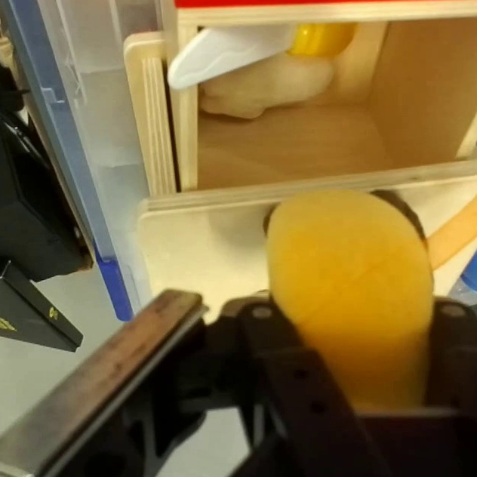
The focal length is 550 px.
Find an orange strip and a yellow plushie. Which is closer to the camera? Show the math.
Orange strip: pixel (472, 219), depth ≈ 23.1 cm
Yellow plushie: pixel (352, 283), depth ≈ 13.0 cm
Comparison: 13.0 < 23.1
Closer to the camera: yellow plushie
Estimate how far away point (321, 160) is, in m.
0.276
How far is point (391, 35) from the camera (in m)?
0.271
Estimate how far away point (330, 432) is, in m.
0.080
